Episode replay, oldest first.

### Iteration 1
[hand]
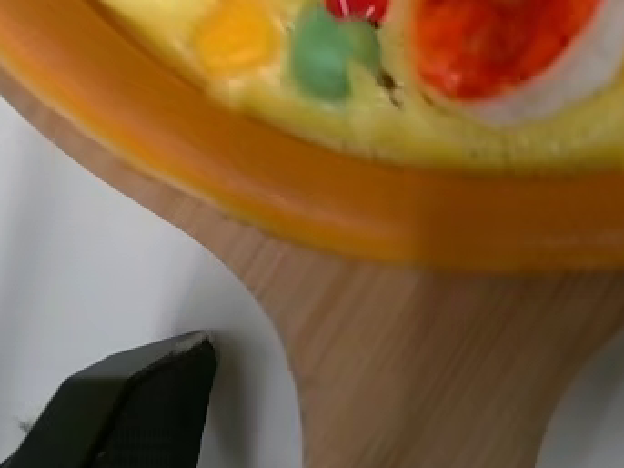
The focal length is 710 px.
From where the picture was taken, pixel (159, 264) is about 10.7 cm away.
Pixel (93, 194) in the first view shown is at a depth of 11.0 cm.

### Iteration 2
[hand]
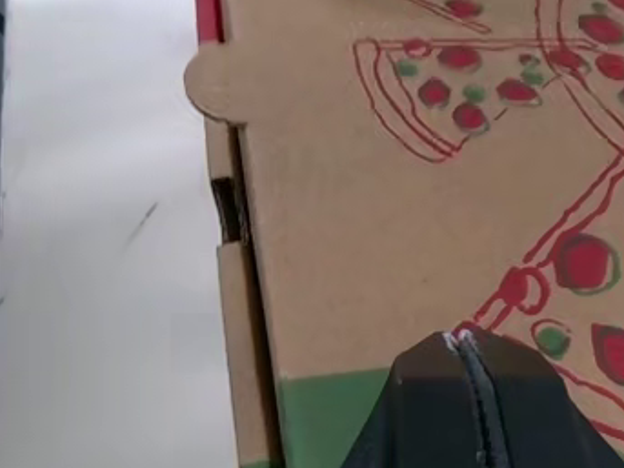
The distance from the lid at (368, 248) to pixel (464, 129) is 3.3 cm.
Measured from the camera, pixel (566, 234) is 11.8 cm away.
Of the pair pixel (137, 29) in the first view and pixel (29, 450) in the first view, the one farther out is pixel (137, 29) in the first view.
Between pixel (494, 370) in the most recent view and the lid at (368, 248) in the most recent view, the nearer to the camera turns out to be pixel (494, 370) in the most recent view.
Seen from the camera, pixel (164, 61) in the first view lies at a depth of 9.1 cm.
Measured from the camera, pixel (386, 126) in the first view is 8.5 cm away.
